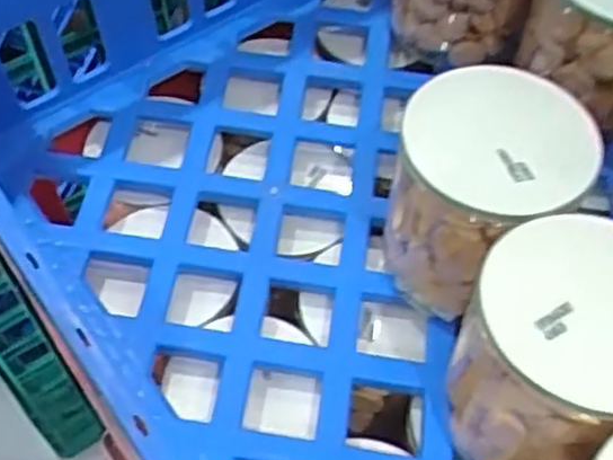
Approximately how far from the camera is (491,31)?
58.2 centimetres

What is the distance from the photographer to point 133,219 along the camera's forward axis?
55.7 cm

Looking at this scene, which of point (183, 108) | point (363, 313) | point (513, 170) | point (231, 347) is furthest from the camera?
point (183, 108)

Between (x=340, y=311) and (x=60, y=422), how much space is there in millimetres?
656

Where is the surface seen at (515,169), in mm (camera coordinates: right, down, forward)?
(106, -31, 410)

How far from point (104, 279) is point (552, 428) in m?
0.290

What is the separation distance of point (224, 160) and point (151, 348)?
0.583 feet

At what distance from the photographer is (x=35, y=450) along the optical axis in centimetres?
114.2

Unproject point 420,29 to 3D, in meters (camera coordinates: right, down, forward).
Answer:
(0.084, -0.147, 0.591)

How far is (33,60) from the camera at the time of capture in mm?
615

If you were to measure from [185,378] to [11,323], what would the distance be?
416 millimetres

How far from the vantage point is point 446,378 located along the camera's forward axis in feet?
1.463

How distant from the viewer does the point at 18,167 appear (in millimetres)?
537

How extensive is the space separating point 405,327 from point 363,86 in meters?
0.189

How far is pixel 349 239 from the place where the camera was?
1.731 ft

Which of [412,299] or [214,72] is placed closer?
[412,299]

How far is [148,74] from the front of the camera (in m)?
0.588

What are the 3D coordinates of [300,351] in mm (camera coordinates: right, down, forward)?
(-4, 71, 472)

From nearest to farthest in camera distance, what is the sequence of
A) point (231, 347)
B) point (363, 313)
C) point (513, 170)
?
point (513, 170)
point (231, 347)
point (363, 313)

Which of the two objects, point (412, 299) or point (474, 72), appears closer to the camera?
point (474, 72)

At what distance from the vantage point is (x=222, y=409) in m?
0.448

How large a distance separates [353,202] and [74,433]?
2.190 feet
